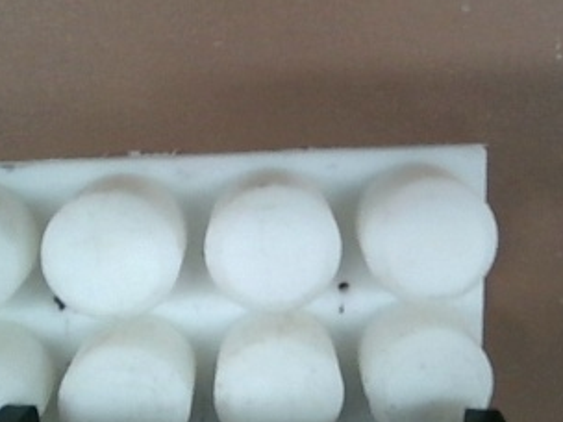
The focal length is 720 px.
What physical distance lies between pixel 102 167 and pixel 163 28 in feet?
0.106

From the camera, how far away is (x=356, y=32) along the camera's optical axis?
0.152 metres

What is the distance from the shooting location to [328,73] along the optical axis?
6.09 inches

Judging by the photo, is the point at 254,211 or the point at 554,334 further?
the point at 554,334

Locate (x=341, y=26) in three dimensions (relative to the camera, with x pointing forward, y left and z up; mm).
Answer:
(152, -13, 40)

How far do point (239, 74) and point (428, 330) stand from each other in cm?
6.8

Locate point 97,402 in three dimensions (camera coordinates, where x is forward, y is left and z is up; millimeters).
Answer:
(151, 38, -39)

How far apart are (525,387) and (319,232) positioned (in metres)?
0.074

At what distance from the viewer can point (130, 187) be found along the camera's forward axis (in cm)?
14.7

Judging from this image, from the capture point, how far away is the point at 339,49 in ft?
0.503

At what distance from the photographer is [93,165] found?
154mm

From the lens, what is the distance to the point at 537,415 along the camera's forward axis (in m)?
0.180

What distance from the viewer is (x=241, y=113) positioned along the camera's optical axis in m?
0.157

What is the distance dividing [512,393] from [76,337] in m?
0.105

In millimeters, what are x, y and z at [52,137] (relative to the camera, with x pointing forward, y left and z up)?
(157, 50, 16)

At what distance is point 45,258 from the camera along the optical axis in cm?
14.2

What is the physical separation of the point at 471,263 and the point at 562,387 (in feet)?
0.187

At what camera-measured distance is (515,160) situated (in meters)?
0.161

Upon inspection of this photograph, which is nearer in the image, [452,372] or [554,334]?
[452,372]

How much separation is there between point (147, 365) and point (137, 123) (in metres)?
0.051

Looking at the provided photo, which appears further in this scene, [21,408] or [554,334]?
[554,334]
